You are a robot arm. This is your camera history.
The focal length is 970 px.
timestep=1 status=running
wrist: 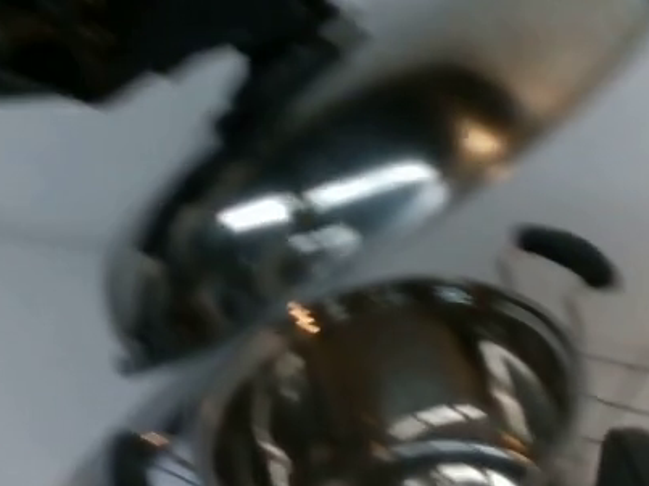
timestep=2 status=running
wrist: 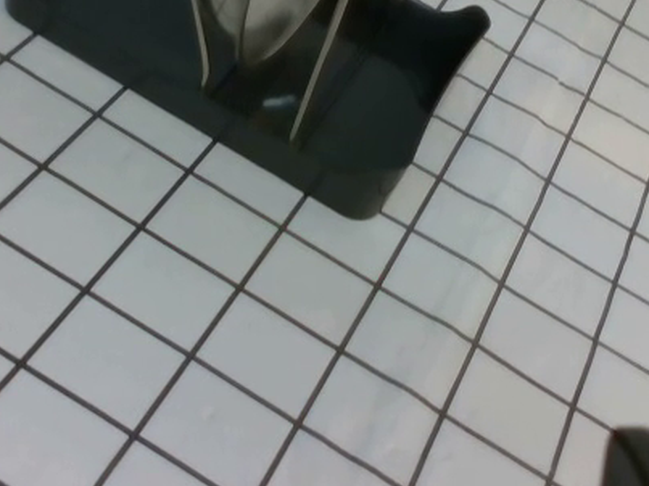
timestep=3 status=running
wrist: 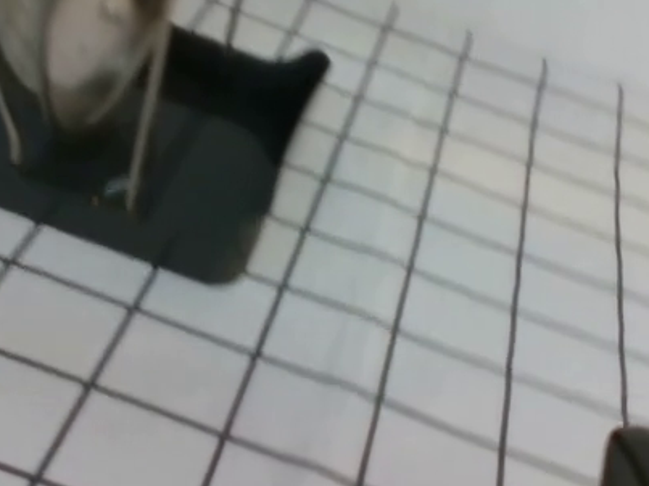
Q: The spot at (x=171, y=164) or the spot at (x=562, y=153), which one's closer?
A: spot at (x=171, y=164)
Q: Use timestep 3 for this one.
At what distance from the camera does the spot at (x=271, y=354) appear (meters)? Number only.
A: 0.362
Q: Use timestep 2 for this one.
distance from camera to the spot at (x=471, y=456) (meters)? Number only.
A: 0.392
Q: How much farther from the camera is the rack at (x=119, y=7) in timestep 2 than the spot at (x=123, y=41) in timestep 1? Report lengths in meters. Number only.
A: 0.184
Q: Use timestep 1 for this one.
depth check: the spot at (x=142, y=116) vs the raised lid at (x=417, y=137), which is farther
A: spot at (x=142, y=116)
